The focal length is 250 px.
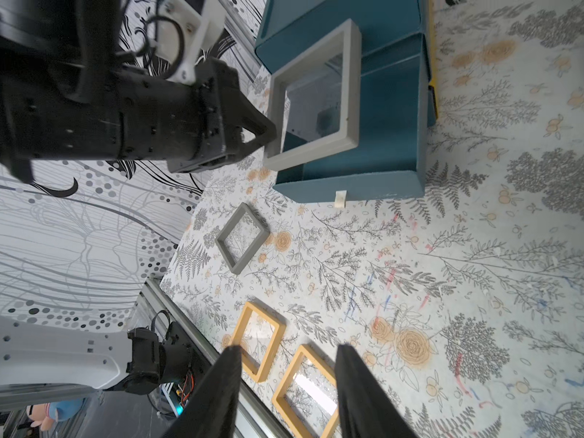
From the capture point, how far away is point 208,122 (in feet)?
0.64

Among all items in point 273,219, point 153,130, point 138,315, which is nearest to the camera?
point 153,130

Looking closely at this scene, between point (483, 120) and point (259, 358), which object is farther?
point (259, 358)

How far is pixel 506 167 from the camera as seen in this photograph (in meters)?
0.31

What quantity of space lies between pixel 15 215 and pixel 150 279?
1.073ft

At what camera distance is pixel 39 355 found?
0.28 meters

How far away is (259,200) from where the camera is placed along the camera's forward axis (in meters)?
0.56

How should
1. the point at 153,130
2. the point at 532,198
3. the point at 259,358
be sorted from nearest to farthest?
the point at 153,130 < the point at 532,198 < the point at 259,358

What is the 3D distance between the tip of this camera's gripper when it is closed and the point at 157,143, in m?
0.17

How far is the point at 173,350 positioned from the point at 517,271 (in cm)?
54.8

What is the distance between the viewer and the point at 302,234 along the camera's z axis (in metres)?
0.46

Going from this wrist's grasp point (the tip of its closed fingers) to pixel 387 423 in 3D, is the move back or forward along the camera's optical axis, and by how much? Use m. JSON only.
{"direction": "back", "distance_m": 0.035}

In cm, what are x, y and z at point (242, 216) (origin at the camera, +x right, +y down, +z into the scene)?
(-11.7, -0.4, 57.6)

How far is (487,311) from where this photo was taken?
279 millimetres

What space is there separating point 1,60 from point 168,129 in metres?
0.08

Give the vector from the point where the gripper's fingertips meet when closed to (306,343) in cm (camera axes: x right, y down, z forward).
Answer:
(2.4, 13.1, 28.9)

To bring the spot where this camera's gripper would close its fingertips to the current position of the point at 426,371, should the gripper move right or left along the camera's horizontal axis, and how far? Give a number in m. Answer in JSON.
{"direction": "right", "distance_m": 0.159}

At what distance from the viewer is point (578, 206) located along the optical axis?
26.7 centimetres

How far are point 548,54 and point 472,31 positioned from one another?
118 millimetres

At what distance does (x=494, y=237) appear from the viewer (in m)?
0.30

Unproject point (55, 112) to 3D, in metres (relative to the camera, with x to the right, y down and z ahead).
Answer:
(-0.137, -0.057, 0.138)

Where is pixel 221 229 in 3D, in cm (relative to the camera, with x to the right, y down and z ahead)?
(-16.8, 2.3, 57.7)

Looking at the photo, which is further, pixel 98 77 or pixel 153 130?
pixel 153 130

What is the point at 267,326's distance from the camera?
17.12 inches

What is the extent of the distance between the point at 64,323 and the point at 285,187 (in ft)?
2.30

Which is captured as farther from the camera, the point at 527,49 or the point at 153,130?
the point at 527,49
